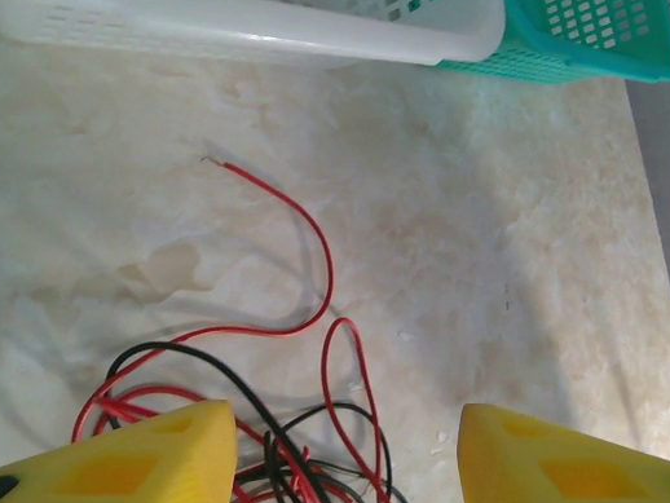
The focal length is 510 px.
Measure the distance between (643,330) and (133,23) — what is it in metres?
0.57

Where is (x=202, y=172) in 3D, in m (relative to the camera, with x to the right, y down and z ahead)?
(-0.069, -0.041, 0.267)

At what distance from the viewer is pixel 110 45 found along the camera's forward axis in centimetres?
24.2

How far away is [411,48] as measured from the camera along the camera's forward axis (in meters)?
0.22

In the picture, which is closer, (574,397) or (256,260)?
(256,260)

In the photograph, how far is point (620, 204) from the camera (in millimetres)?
546

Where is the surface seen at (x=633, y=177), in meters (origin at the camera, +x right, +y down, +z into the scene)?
(0.345, -0.085, 0.578)

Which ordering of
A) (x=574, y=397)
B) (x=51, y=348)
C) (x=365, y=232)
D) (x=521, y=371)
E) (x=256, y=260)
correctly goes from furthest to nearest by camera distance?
(x=574, y=397), (x=521, y=371), (x=365, y=232), (x=256, y=260), (x=51, y=348)

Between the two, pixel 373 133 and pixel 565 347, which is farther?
pixel 565 347

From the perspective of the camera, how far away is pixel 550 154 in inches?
18.76

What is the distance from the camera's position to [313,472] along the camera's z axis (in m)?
0.26

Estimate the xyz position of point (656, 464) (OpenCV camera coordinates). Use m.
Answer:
(0.044, 0.029, 0.068)

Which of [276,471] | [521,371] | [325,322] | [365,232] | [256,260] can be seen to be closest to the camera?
[276,471]

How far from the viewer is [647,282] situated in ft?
1.83

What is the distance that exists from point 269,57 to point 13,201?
0.497 ft

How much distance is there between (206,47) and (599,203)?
434 millimetres

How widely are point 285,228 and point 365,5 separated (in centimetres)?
14.8

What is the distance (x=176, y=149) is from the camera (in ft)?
0.85

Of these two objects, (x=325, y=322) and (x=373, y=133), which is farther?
(x=373, y=133)

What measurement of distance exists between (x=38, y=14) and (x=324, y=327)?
200 millimetres

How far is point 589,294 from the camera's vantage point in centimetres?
47.9

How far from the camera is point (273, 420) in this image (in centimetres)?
25.5

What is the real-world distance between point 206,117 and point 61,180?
81 millimetres
